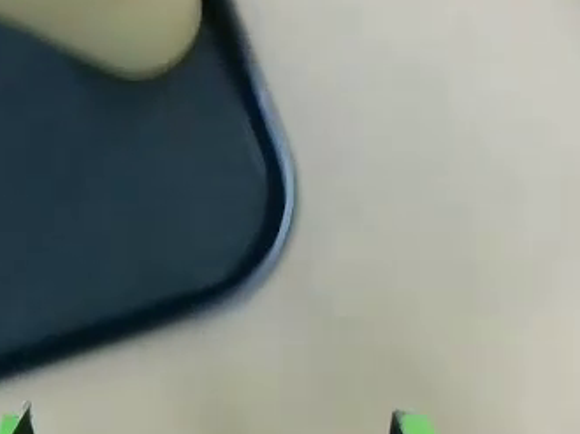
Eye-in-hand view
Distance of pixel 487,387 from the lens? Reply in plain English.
Measured from the camera, pixel 487,387 is 30.0cm away.

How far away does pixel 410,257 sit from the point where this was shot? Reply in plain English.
The distance between the lens and pixel 410,257 is 30.4cm.

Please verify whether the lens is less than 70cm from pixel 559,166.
yes

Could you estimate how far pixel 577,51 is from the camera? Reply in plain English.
In this image, the depth of pixel 577,51 is roughly 30.1cm.

